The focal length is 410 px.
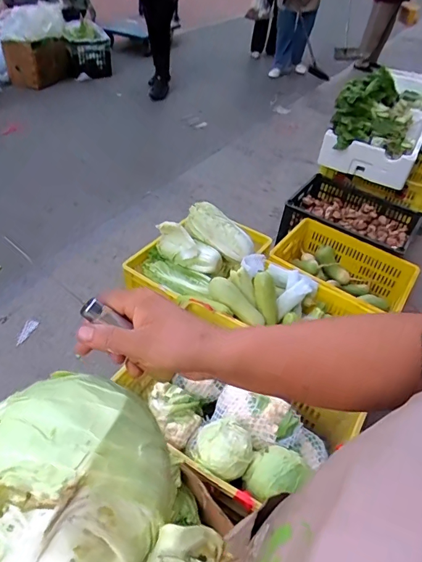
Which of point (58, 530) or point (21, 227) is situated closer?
point (58, 530)

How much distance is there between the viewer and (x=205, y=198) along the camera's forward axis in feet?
8.295

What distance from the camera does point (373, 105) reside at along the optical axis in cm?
212.5

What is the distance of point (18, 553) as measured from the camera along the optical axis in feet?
0.751

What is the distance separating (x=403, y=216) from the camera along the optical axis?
2.182 metres

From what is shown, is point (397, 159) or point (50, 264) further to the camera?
point (397, 159)

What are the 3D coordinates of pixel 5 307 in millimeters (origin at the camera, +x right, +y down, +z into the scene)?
(-858, 112, 1724)

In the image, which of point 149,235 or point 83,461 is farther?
point 149,235

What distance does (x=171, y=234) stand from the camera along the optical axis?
1578 millimetres

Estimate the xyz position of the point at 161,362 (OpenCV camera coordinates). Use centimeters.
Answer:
(-3.7, 6.1, 31.2)

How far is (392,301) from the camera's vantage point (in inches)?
71.98

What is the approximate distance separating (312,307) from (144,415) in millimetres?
1334

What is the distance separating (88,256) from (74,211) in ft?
1.232

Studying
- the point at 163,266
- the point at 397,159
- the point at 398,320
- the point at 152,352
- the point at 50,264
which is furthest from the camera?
the point at 397,159

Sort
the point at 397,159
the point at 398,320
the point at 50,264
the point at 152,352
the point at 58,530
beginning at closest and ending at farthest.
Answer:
the point at 58,530 < the point at 152,352 < the point at 398,320 < the point at 50,264 < the point at 397,159

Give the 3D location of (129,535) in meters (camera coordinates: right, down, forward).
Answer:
(-0.050, 0.156, 0.253)

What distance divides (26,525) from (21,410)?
0.216 ft

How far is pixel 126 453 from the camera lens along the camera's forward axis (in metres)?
0.264

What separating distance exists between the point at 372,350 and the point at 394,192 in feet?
7.252

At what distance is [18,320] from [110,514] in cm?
159.7

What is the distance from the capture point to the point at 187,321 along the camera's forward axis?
31.9 centimetres

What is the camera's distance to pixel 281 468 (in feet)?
3.223

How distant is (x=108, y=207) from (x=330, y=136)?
3.871 ft
